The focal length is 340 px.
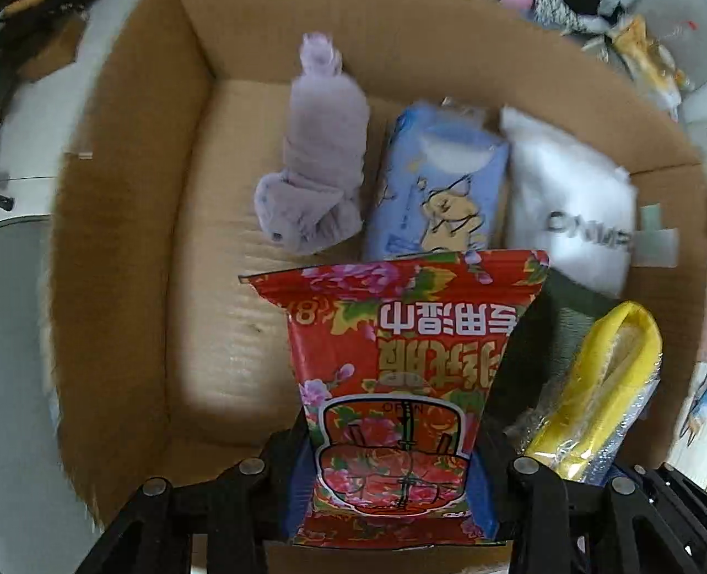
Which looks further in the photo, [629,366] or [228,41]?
[228,41]

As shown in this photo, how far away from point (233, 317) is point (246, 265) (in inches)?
1.27

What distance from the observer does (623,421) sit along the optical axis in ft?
0.320

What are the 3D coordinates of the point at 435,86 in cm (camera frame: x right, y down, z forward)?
(4.7, -12.7, 18.1)

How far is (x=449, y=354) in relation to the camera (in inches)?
3.61

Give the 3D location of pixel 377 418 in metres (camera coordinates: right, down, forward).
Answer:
(0.007, 0.039, 0.096)

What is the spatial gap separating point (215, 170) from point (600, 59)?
22.6cm

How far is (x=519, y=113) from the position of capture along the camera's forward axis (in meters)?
0.179

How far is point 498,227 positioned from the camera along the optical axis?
8.16 inches

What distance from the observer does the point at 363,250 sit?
0.191 m

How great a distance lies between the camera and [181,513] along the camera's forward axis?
2.52 inches

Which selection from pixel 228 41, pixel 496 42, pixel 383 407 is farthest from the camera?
pixel 228 41

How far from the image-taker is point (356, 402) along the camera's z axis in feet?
0.318

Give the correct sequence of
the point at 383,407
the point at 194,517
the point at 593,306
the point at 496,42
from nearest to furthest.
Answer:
the point at 194,517 < the point at 383,407 < the point at 496,42 < the point at 593,306

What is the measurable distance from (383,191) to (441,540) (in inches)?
6.55

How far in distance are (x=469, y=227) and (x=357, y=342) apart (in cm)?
12.3

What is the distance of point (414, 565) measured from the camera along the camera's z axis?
0.114 m

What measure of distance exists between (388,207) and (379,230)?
1.4 centimetres

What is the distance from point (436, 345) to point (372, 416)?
1.14 inches

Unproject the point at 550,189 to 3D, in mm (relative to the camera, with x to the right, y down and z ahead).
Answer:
(123, -65, 183)

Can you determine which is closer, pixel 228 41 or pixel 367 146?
pixel 228 41

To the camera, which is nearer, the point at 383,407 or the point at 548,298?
the point at 383,407

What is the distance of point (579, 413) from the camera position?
106mm
